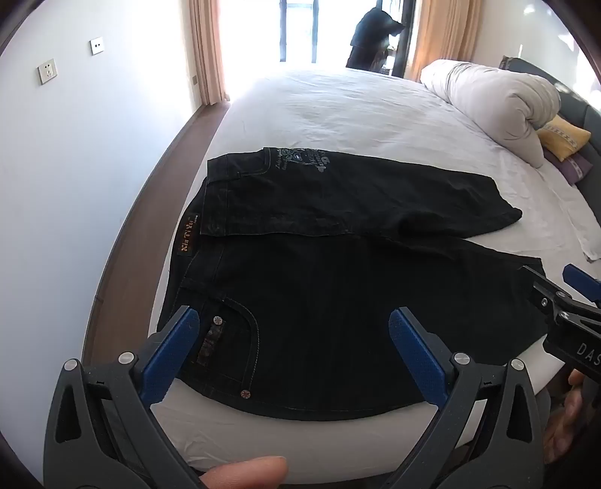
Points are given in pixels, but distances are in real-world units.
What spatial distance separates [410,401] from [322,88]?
103.0cm

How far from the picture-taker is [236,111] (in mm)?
644

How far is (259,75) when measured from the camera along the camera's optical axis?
0.91 m

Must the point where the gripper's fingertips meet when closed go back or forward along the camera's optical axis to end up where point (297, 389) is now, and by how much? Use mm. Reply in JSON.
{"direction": "forward", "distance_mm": 90}

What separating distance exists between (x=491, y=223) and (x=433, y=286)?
266mm

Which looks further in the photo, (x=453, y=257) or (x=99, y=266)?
(x=99, y=266)

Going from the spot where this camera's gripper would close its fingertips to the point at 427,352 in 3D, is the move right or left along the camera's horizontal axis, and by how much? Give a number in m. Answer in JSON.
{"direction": "right", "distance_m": 0.052}

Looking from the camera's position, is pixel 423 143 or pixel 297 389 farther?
pixel 423 143

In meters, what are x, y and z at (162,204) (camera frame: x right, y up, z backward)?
(-0.899, 0.255, -1.343)

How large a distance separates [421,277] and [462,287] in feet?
0.28

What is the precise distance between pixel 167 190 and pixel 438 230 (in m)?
1.61

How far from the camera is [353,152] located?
1.694 feet

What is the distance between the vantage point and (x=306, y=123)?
600mm

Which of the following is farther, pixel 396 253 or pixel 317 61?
pixel 317 61

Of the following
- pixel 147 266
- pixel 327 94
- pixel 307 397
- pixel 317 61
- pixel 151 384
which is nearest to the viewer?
pixel 151 384

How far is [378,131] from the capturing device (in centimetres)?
60.0

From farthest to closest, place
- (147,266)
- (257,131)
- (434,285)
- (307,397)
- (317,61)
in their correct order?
(317,61) → (147,266) → (257,131) → (434,285) → (307,397)

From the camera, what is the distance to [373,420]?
20.5 centimetres

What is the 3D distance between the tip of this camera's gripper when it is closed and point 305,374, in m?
0.15

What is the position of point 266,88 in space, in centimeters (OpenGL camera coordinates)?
(-12.7, 62.9, -79.0)

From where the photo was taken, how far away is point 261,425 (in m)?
0.20

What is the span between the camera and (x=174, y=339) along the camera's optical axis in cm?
8.6

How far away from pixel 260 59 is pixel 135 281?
2.67 metres

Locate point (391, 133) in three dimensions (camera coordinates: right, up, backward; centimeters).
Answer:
(28.4, 32.8, -60.4)

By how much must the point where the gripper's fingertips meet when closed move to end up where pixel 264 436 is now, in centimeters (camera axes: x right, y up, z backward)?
(-3.6, -18.1, -6.0)

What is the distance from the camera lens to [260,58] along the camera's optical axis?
6.926ft

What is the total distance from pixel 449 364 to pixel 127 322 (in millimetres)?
1289
